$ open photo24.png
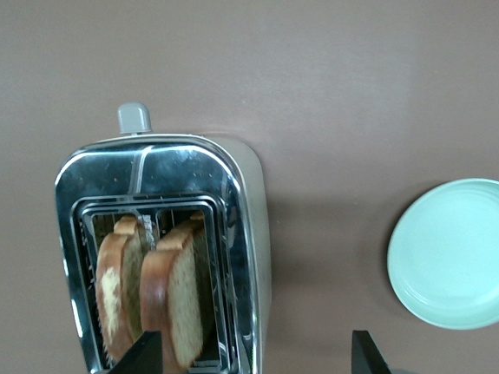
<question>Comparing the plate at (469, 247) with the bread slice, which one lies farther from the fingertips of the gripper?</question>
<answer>the plate</answer>
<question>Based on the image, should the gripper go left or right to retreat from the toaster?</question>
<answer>right</answer>
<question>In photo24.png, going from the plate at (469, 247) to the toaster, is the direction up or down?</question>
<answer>up</answer>
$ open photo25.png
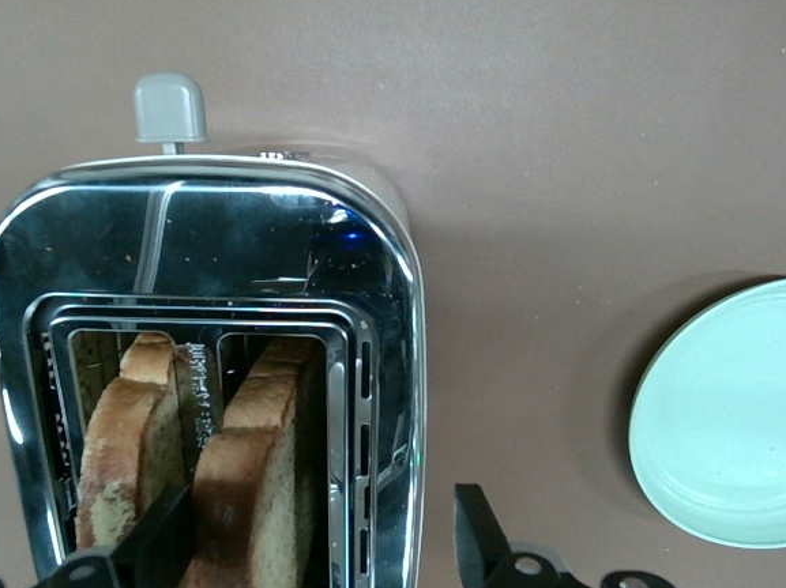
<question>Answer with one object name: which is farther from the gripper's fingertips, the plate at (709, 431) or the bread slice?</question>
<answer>the plate</answer>
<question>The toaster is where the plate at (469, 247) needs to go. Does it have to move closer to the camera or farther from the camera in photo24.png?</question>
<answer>closer</answer>
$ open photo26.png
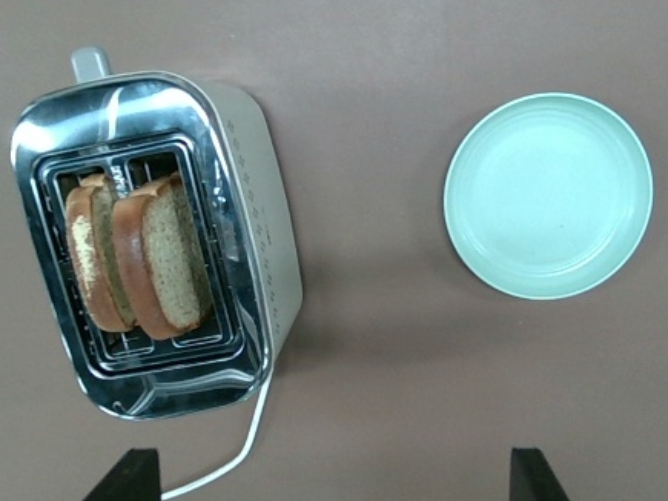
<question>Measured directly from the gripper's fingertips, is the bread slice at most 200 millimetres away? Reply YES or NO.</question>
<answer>NO</answer>
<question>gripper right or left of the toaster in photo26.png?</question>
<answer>right</answer>
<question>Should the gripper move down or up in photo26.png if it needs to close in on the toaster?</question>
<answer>up</answer>
